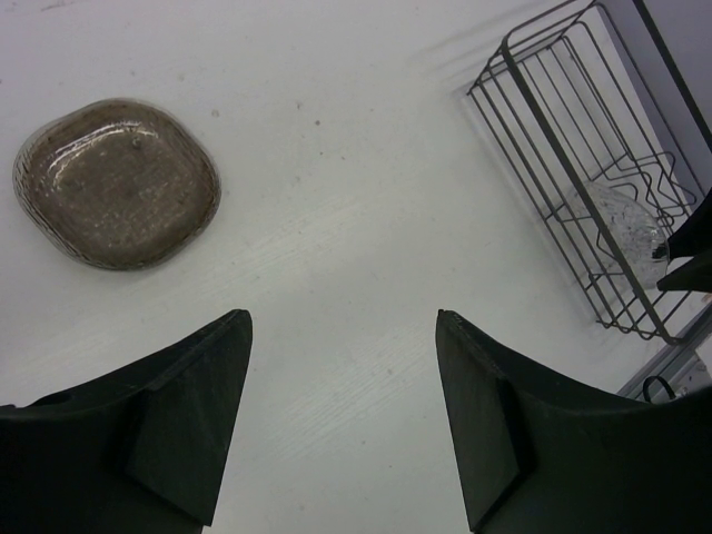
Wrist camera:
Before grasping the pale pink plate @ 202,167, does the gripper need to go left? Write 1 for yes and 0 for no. I don't see any pale pink plate in this image.
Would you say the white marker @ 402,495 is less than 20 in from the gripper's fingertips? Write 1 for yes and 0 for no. This image doesn't seem to have a white marker in it.
